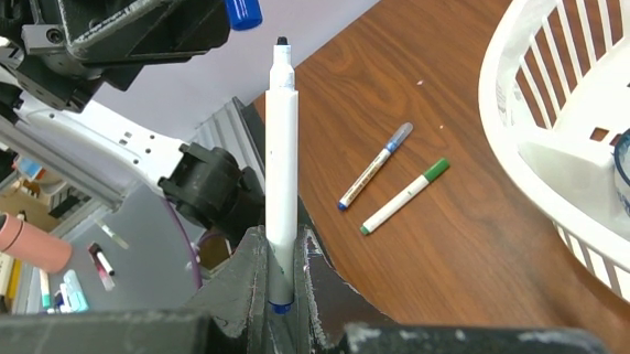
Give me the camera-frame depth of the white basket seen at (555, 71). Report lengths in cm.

40.8cm.

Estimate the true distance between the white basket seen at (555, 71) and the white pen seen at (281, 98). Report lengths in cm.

39.7cm.

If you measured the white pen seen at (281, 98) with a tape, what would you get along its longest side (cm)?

7.8cm.

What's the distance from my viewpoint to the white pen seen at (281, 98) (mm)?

117mm.

